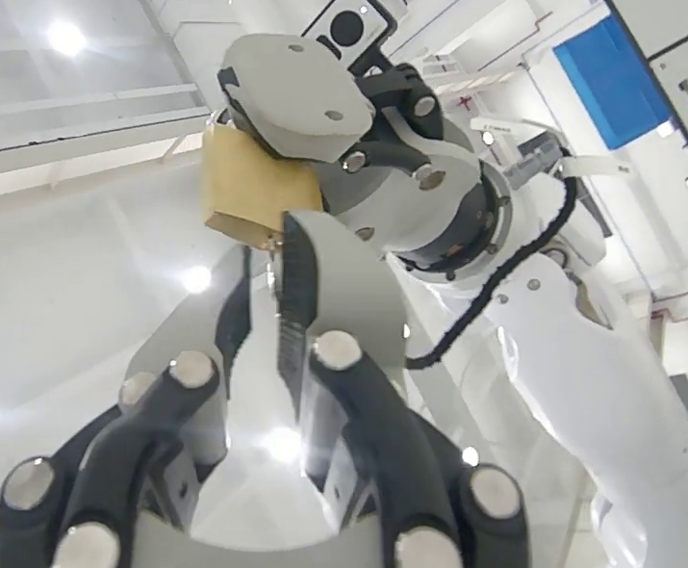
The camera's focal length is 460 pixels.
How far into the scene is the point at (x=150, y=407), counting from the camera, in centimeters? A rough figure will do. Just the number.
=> 8
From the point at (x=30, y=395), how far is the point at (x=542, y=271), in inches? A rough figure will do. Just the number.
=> 114
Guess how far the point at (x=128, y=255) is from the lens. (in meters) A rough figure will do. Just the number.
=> 3.08
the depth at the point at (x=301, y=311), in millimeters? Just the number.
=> 101
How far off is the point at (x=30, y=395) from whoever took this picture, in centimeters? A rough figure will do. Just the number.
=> 239
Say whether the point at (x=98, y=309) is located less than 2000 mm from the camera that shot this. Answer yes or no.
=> no
